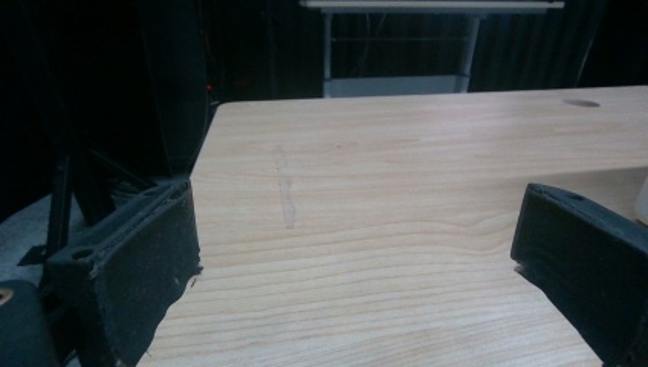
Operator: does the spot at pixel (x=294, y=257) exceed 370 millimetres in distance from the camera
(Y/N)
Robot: N
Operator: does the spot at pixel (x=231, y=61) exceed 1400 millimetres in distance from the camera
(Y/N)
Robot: Y
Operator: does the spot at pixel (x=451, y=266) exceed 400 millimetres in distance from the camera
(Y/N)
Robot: N
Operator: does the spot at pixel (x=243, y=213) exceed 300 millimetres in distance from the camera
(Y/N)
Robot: N
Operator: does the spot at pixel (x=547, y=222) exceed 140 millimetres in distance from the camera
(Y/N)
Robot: N
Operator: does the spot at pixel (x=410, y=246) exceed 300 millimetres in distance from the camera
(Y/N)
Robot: N
